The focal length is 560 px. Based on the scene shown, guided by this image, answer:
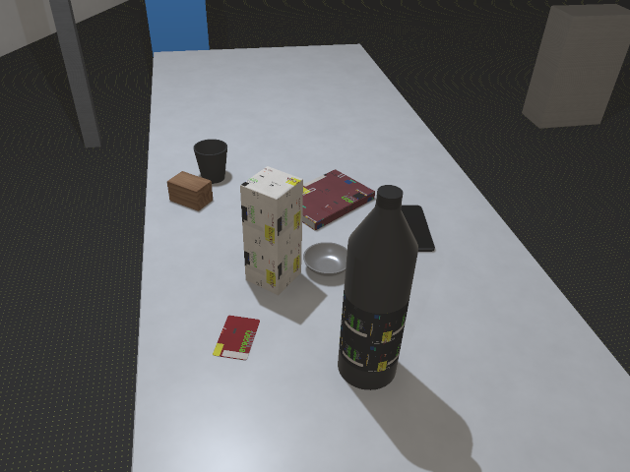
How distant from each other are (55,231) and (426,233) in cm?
165.7

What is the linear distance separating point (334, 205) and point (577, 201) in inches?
69.13

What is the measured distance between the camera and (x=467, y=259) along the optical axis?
1.046 m

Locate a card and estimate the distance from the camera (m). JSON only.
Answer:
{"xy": [236, 337], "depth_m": 0.872}

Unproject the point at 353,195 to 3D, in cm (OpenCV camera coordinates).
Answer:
(8.2, -8.6, 117.4)

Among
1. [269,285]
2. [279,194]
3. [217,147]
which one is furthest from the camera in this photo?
[217,147]

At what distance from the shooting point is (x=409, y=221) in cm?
112.2

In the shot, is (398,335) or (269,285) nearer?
(398,335)

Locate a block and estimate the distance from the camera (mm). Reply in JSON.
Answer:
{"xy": [190, 191], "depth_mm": 1121}

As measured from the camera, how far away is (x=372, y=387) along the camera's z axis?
79.9 cm

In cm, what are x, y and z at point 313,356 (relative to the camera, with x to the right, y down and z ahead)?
(-0.2, 18.4, 84.8)

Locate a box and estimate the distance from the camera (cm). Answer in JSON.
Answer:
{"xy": [272, 228], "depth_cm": 87.1}

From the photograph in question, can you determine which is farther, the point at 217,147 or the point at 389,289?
the point at 217,147

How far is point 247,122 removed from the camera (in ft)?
4.836

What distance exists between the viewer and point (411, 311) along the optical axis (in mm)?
932

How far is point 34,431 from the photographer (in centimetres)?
149.4

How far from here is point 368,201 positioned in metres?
1.188

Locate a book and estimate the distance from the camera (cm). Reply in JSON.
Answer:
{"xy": [332, 198], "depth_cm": 116.3}

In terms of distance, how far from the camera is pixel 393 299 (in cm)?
69.6

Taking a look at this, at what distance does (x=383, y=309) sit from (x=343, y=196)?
0.500m

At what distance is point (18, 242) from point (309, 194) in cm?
148.1
